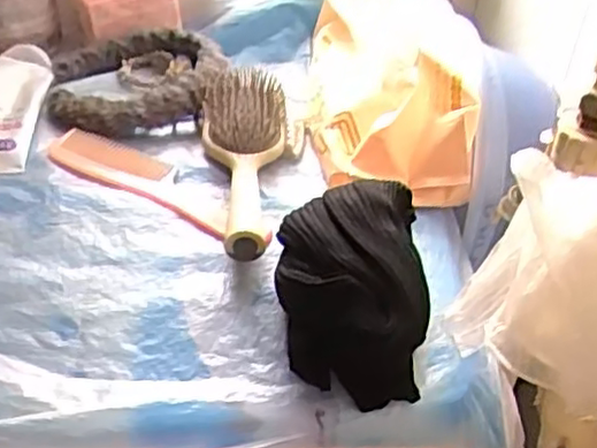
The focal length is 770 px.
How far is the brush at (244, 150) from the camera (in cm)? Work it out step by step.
Edge pixels: (244, 66), (244, 261)
Physical span across the line of sight: about 15.5 cm
Span in pixels = 261 - 66 = 195 px
Depth = focal length * physical span / span in pixels = 770 * 15.5 / 195 = 61.2 cm
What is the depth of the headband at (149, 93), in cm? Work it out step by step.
Edge pixels: (46, 110), (228, 62)
Physical span across the line of sight: about 17.0 cm
Span in pixels = sqrt((228 - 46)^2 + (110 - 62)^2) = 188 px
Depth = focal length * physical span / span in pixels = 770 * 17.0 / 188 = 69.6 cm
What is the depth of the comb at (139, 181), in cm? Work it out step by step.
Edge pixels: (53, 140), (226, 219)
Physical span across the line of sight: about 15.4 cm
Span in pixels = sqrt((226 - 53)^2 + (219 - 140)^2) = 190 px
Depth = focal length * physical span / span in pixels = 770 * 15.4 / 190 = 62.4 cm
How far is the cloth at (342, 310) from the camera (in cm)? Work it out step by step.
Edge pixels: (333, 188), (373, 411)
Physical span across the line of sight: about 15.3 cm
Span in pixels = sqrt((373 - 333)^2 + (411 - 188)^2) = 227 px
Depth = focal length * physical span / span in pixels = 770 * 15.3 / 227 = 51.9 cm
